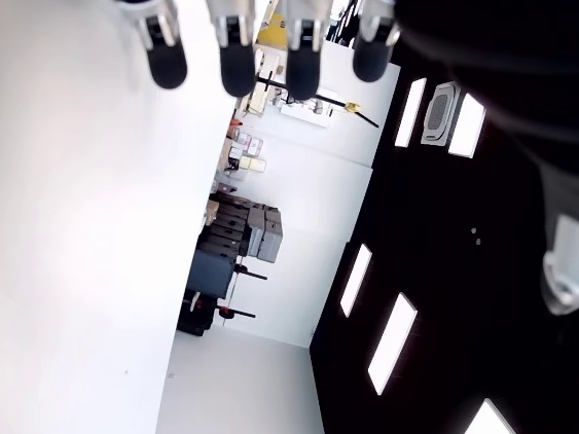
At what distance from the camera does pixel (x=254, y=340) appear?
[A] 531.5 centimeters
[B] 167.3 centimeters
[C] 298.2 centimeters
[A]
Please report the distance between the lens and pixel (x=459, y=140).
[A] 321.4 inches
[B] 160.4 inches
[B]
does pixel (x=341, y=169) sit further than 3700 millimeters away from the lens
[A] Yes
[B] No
[A]
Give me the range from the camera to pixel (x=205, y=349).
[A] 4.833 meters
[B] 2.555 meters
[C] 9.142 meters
[A]
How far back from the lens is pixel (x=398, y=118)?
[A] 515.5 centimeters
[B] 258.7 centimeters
[A]
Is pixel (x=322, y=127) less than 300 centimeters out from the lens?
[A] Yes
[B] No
[B]
